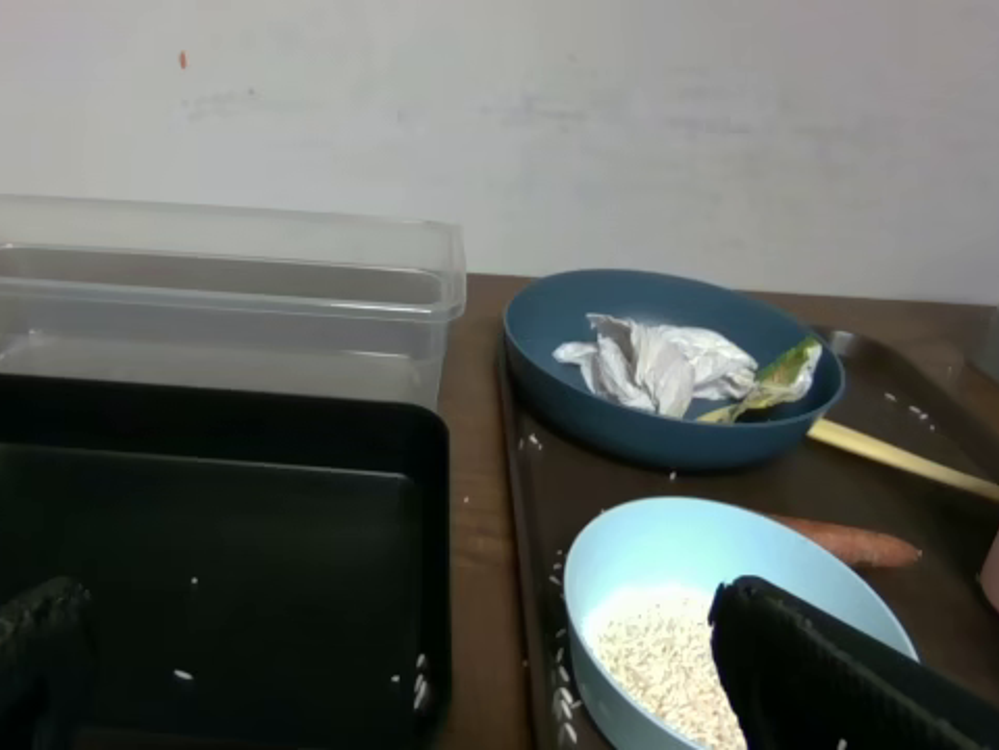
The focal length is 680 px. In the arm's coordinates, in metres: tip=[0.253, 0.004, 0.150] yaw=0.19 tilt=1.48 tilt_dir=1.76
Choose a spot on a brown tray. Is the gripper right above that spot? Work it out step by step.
Brown tray: at (825, 486)
Where the gripper would land: below the image
Error right in the image ≈ 0.244 m
Error up in the image ≈ 0.223 m
Image right, in the arm's axes = (cos(yaw), sin(yaw)) = (cos(0.19), sin(0.19)) = (0.982, 0.189)
Image up, in the arm's axes = (-sin(yaw), cos(yaw)) = (-0.189, 0.982)
Move = error right × image right + error up × image up = 0.244 × (0.982, 0.189) + 0.223 × (-0.189, 0.982) = (0.197, 0.265) m
New position = tip + move = (0.253, 0.004) + (0.197, 0.265) = (0.450, 0.269) m
Length of the move = √(0.197² + 0.265²) = 0.330 m
Lined up (within 0.02 m)? 0.330 ≥ 0.02, so no
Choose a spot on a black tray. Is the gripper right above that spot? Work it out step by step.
Black tray: at (238, 511)
Where the gripper would land: below the image
Error right in the image ≈ -0.072 m
Error up in the image ≈ 0.187 m
Image right, in the arm's axes = (cos(yaw), sin(yaw)) = (cos(0.19), sin(0.19)) = (0.982, 0.189)
Image up, in the arm's axes = (-sin(yaw), cos(yaw)) = (-0.189, 0.982)
Move = error right × image right + error up × image up = -0.072 × (0.982, 0.189) + 0.187 × (-0.189, 0.982) = (-0.106, 0.170) m
New position = tip + move = (0.253, 0.004) + (-0.106, 0.170) = (0.147, 0.174) m
Length of the move = √((-0.106)² + 0.170²) = 0.200 m
Lined up (within 0.02 m)? 0.200 ≥ 0.02, so no
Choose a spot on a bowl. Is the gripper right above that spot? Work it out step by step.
Bowl: at (692, 542)
Where the gripper would land: below the image
Error right in the image ≈ 0.133 m
Error up in the image ≈ 0.147 m
Image right, in the arm's axes = (cos(yaw), sin(yaw)) = (cos(0.19), sin(0.19)) = (0.982, 0.189)
Image up, in the arm's axes = (-sin(yaw), cos(yaw)) = (-0.189, 0.982)
Move = error right × image right + error up × image up = 0.133 × (0.982, 0.189) + 0.147 × (-0.189, 0.982) = (0.103, 0.169) m
New position = tip + move = (0.253, 0.004) + (0.103, 0.169) = (0.356, 0.173) m
Length of the move = √(0.103² + 0.169²) = 0.198 m
Lined up (within 0.02 m)? 0.198 ≥ 0.02, so no
